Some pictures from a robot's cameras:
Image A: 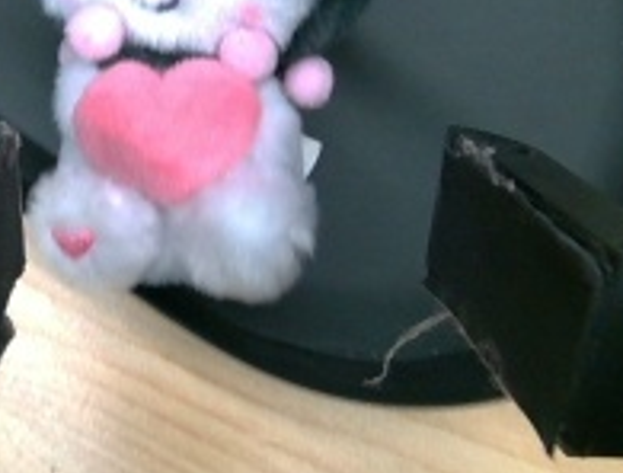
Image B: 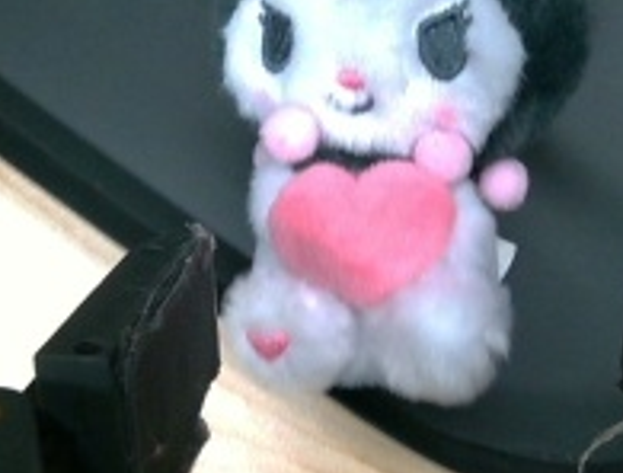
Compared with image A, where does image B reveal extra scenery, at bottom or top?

top

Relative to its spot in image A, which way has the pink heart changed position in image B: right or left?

right

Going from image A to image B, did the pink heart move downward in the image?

yes

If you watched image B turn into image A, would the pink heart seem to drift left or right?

left

